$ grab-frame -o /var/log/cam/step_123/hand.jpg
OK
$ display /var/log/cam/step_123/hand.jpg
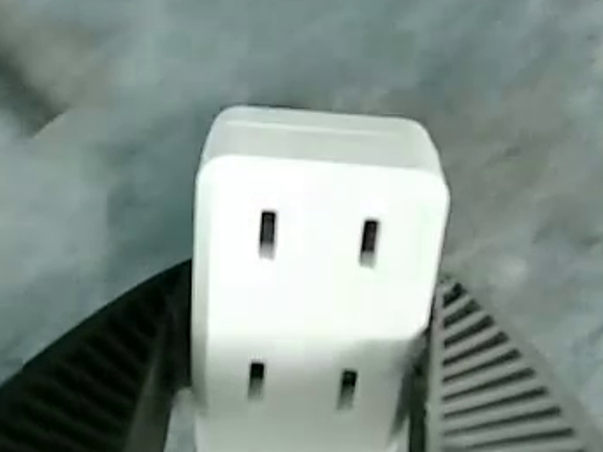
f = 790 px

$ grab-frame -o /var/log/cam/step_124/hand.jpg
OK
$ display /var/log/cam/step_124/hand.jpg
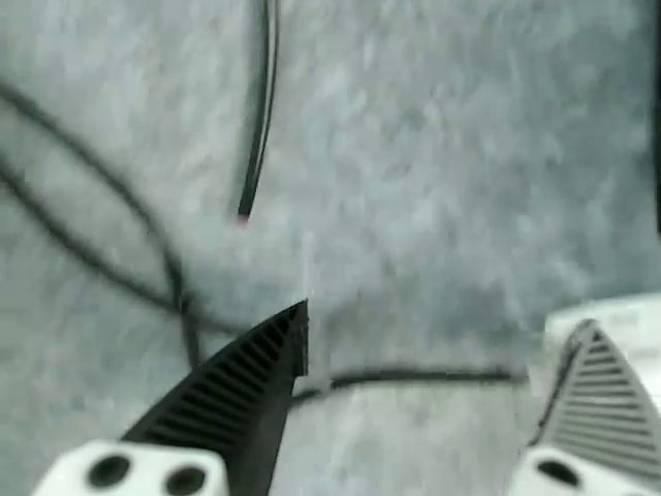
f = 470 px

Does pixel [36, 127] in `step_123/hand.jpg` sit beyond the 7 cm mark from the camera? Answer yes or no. Yes
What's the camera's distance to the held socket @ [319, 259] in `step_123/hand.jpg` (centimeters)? About 10.1 cm
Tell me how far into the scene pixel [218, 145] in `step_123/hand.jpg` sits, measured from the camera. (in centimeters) About 9.7 cm
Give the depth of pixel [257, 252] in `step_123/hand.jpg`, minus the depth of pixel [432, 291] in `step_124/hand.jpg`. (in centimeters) -2.9 cm
